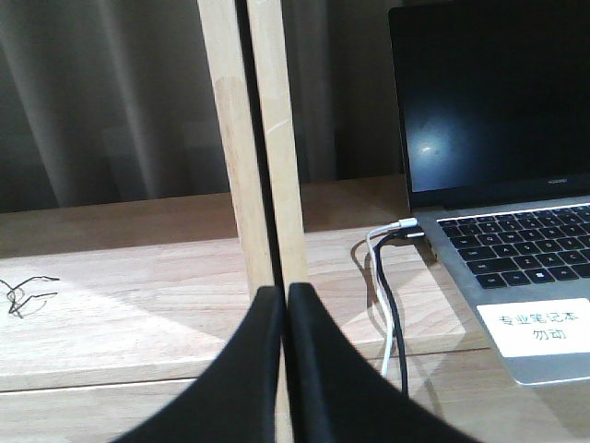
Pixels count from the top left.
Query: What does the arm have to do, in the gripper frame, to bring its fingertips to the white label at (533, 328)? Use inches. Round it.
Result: Move the gripper 7 in right, 5 in down and 6 in forward.
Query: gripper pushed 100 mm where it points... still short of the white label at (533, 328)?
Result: Yes
